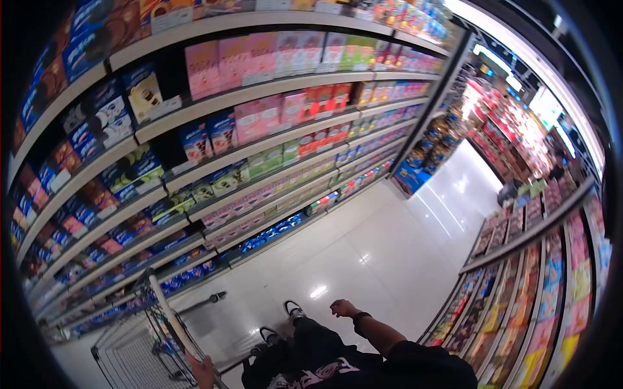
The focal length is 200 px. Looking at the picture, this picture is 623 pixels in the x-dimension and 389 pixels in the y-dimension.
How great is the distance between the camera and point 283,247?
142.0 cm

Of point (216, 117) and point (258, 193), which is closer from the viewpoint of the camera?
point (216, 117)

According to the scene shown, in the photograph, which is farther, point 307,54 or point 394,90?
point 394,90

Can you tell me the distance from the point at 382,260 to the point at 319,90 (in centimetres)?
129.8

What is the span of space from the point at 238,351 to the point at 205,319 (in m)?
0.319

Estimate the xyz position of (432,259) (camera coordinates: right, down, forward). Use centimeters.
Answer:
(112.6, 62.4, 156.2)

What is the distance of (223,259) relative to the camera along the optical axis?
1.183 meters

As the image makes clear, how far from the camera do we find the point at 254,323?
1115mm

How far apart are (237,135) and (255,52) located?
0.915 feet

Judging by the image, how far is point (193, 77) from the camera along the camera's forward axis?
0.362 meters

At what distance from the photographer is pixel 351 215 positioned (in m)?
1.589

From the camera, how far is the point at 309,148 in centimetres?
92.5

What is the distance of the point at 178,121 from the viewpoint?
1.286 feet

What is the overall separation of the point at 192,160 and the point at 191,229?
1.405 ft

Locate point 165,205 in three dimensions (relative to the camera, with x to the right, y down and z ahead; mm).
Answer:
(-560, 46, 607)

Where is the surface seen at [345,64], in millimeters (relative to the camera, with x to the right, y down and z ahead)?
(119, -472, 617)

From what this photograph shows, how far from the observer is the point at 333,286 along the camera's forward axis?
4.564ft

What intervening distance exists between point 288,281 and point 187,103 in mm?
1284

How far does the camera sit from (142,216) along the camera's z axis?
0.546 m

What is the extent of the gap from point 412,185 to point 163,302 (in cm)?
200.7
